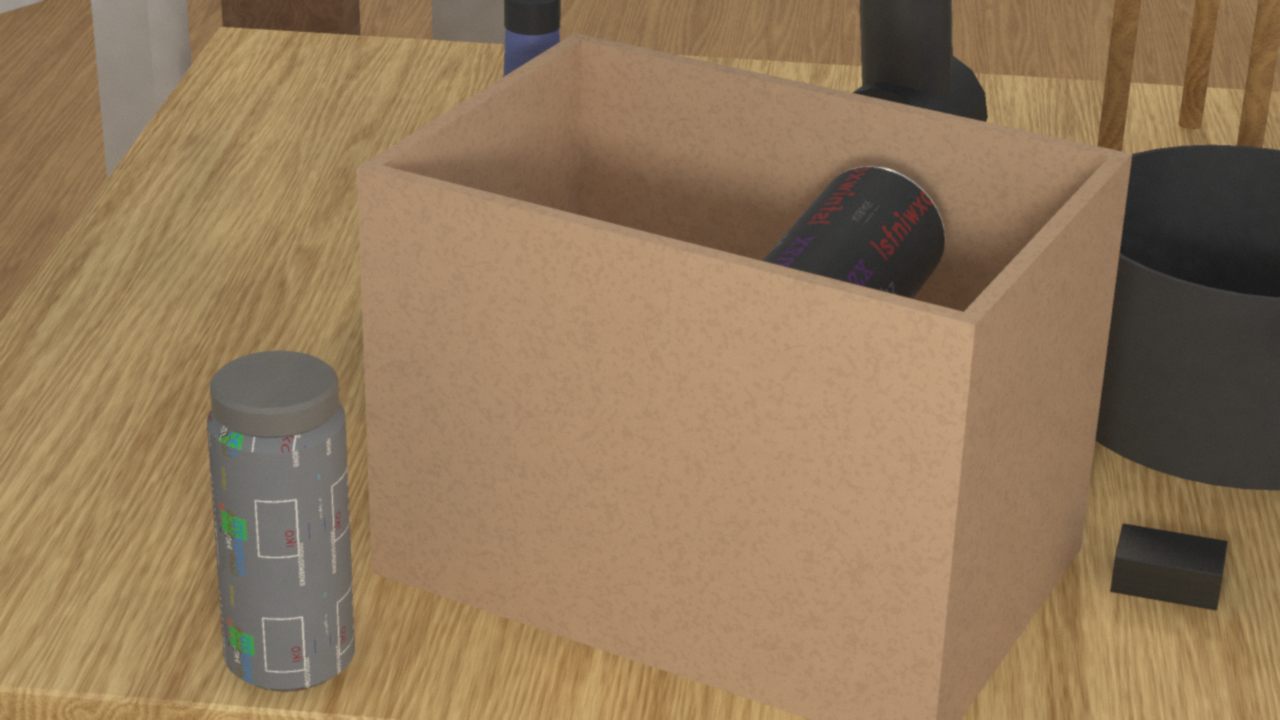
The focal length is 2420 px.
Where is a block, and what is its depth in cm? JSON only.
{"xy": [1169, 566], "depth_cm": 118.9}
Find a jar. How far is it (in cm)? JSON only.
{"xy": [281, 519], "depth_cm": 106.7}
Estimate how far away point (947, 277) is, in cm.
120.1
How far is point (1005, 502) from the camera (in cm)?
108.7
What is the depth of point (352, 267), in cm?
150.4
